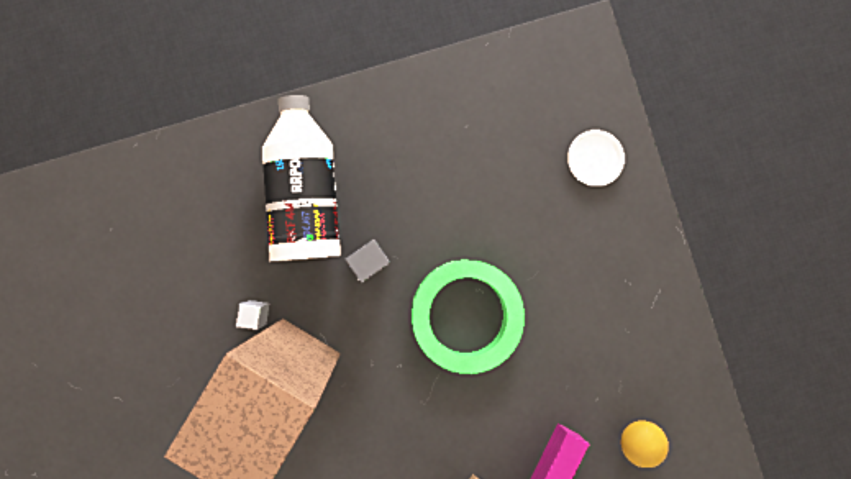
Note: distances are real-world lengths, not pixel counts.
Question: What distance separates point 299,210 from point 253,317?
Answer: approximately 11cm

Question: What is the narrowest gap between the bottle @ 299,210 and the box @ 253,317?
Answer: approximately 4cm

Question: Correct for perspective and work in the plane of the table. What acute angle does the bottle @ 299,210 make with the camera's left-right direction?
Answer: approximately 85 deg

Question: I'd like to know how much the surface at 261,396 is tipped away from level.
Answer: approximately 0 deg

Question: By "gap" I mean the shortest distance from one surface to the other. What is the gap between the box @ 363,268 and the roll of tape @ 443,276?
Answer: approximately 4cm

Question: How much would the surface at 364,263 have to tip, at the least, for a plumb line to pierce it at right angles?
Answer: approximately 0 deg

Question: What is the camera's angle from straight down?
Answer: approximately 3 deg

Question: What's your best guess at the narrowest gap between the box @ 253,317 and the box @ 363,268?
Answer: approximately 9cm

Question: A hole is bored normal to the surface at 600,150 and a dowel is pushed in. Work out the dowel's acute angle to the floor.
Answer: approximately 89 deg

